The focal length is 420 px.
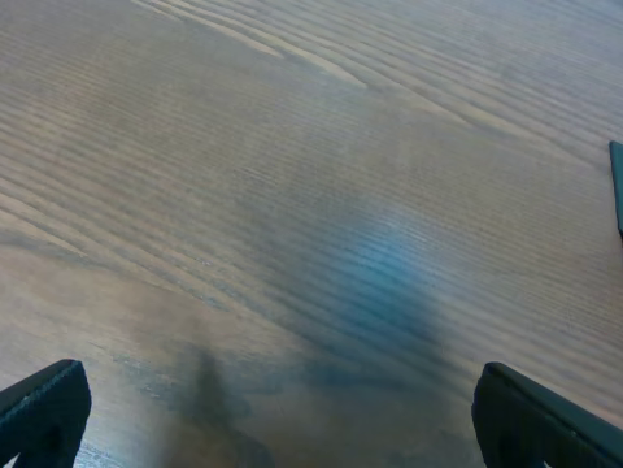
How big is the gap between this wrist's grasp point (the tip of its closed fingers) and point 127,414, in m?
0.10

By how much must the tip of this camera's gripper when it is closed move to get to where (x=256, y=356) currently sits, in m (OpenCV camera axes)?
(-0.016, 0.020, 0.088)

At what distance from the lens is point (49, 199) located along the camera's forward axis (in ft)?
0.65

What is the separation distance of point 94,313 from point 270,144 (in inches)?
5.16

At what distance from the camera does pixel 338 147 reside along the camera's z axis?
0.834 ft

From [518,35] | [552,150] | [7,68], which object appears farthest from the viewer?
[518,35]

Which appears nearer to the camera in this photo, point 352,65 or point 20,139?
point 20,139

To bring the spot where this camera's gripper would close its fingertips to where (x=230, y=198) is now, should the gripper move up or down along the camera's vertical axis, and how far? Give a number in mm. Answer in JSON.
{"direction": "up", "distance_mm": 53}

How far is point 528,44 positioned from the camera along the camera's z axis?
0.35 meters

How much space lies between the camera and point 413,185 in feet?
0.82

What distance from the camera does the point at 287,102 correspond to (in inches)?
10.44

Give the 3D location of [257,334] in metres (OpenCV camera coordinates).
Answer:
(-0.024, 0.045, 0.188)

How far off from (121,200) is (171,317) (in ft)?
0.22

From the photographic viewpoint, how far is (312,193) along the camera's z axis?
0.23 metres

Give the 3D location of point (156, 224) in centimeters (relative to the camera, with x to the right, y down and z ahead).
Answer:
(-7.7, -0.5, 20.4)

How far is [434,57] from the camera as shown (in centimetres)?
31.9

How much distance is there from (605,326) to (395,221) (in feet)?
0.39

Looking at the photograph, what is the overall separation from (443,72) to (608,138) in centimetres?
12.3

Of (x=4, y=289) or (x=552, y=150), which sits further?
(x=552, y=150)

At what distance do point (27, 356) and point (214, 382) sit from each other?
0.08 metres

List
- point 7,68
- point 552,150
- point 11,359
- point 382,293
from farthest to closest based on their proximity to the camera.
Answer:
point 552,150 → point 7,68 → point 382,293 → point 11,359

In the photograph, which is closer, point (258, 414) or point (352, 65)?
point (258, 414)

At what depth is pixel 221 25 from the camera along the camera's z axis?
0.954 ft

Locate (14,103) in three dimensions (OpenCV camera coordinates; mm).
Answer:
(-167, -73, 222)

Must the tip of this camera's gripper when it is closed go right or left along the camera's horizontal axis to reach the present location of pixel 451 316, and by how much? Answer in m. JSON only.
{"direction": "right", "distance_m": 0.077}

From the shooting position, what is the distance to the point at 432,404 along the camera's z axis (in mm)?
189

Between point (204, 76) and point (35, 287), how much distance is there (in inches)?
6.31
